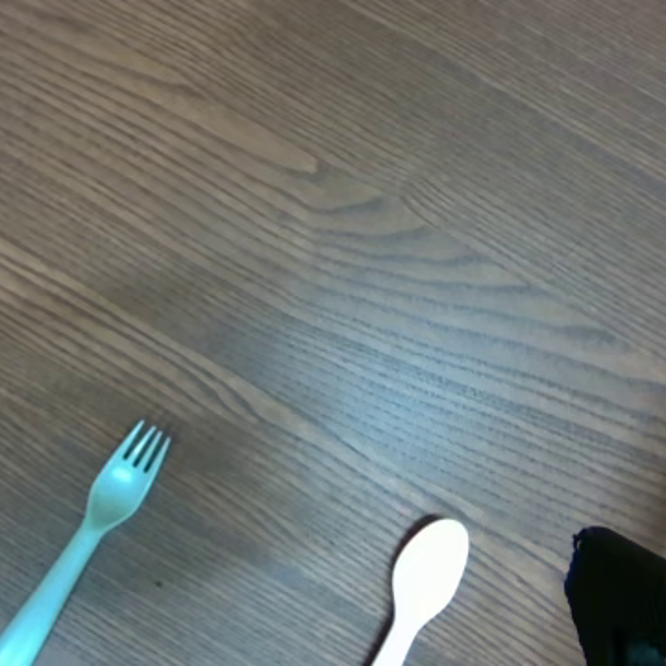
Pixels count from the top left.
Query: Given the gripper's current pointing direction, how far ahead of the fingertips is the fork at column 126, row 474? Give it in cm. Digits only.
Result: 16.6
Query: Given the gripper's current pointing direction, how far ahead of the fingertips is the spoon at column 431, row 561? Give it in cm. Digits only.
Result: 15.3
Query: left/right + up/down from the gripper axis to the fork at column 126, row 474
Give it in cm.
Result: 7.5 left and 12.1 down
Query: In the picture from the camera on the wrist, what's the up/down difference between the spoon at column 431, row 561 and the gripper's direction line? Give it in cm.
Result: 16.5 down
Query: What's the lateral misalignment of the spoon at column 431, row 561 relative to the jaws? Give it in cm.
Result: 7.8 right
